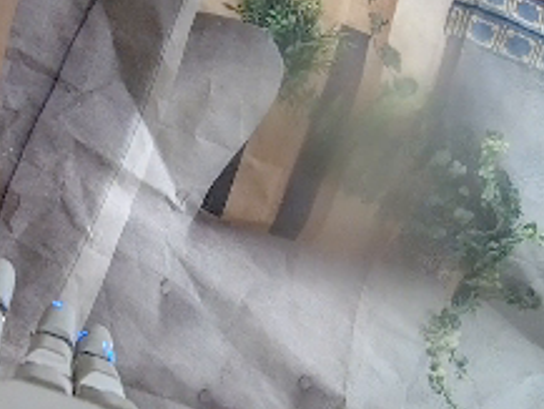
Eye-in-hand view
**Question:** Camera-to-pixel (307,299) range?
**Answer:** It's about 0.570m away.

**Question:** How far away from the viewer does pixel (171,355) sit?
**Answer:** Pixel (171,355) sits about 0.512m away.

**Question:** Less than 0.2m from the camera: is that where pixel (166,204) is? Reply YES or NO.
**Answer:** NO

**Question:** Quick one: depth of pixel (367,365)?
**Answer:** 0.584m.

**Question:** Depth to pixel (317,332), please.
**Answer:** The camera is 0.570m from pixel (317,332).

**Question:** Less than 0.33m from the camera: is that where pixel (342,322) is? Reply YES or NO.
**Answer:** NO

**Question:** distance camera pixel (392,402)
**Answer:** Roughly 0.587m.

